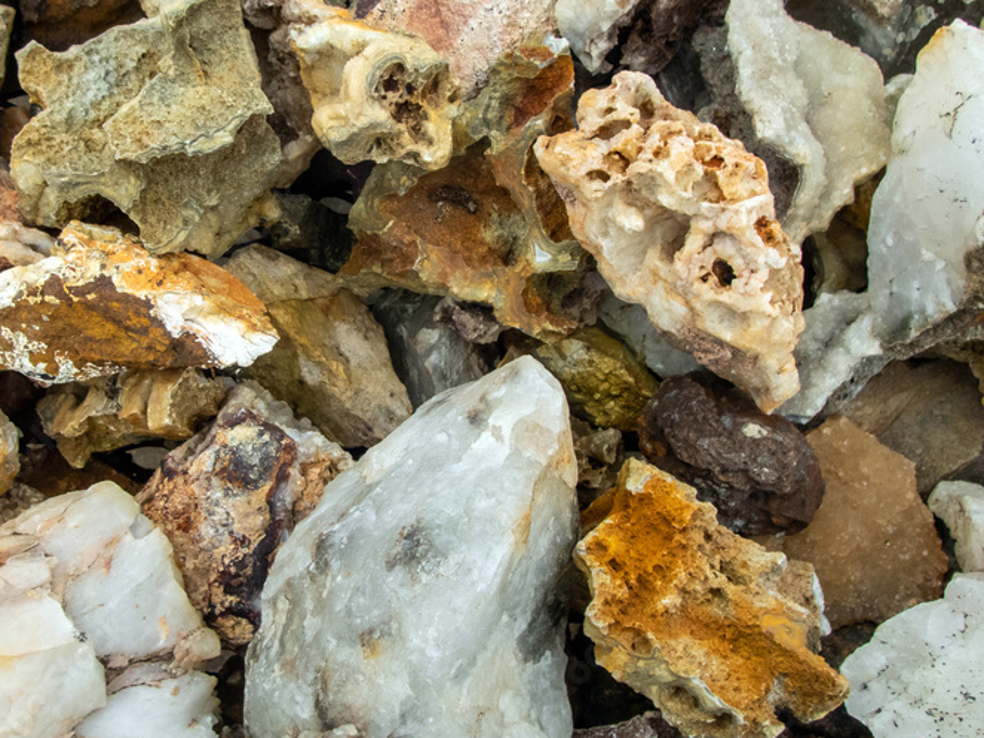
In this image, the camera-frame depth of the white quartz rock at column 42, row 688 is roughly 10.3 in.
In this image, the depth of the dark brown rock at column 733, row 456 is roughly 10.6 in.
